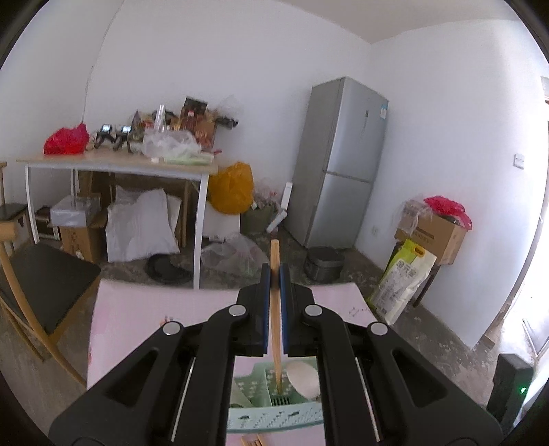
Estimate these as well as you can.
the fridge near (342, 164) vs the white spoon near (304, 379), which is further away the fridge
the cluttered side table near (119, 161) vs pixel (162, 293), which is further away the cluttered side table near (119, 161)
pixel (105, 159) vs pixel (311, 120), which is further away pixel (311, 120)
pixel (313, 216) vs pixel (253, 260), which is further away pixel (313, 216)
dist the cluttered side table near (119, 161) to the white spoon near (304, 379)? 0.93m
